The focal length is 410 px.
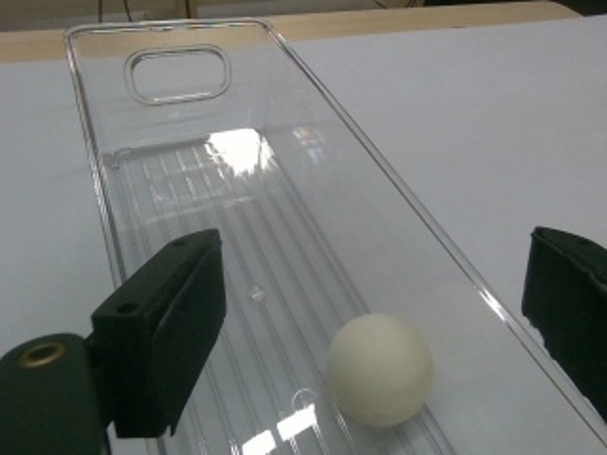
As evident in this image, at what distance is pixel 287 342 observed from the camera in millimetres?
187

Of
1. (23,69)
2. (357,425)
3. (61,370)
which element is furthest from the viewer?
(23,69)

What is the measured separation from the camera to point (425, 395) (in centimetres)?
15.0

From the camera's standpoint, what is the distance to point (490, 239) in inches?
9.38

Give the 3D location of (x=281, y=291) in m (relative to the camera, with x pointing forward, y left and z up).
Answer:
(0.204, 0.010, -0.031)

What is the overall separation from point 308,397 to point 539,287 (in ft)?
0.374

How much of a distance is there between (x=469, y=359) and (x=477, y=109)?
0.232 meters

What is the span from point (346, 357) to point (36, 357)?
106 mm

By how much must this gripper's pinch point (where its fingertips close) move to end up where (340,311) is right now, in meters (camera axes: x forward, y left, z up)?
(0.086, 0.000, -0.033)

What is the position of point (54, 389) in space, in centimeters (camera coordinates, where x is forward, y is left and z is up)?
(5.7, 3.3, -2.1)

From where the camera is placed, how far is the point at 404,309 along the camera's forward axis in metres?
0.195

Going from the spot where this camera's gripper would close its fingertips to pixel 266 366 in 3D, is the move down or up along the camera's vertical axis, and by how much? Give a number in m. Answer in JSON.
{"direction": "down", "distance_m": 0.053}

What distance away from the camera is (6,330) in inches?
7.16

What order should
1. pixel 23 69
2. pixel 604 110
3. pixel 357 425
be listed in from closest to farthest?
1. pixel 357 425
2. pixel 23 69
3. pixel 604 110

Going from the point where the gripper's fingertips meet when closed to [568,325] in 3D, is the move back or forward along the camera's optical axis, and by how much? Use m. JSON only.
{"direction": "back", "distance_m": 0.034}

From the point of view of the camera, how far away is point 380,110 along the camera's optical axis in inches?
12.48

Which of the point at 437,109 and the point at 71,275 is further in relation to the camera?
the point at 437,109

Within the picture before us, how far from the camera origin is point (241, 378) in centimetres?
17.5

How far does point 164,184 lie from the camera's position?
0.242m

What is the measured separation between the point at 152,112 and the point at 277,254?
0.117 m

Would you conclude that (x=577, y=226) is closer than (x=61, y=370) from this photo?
No

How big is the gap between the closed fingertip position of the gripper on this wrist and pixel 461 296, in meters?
0.070

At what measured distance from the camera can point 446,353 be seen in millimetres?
185

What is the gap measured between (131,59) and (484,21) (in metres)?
0.468

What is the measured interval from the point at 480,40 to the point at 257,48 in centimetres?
29.8

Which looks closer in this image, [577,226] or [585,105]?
[577,226]

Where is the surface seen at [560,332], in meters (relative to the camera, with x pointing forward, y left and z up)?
(0.081, -0.053, -0.022)
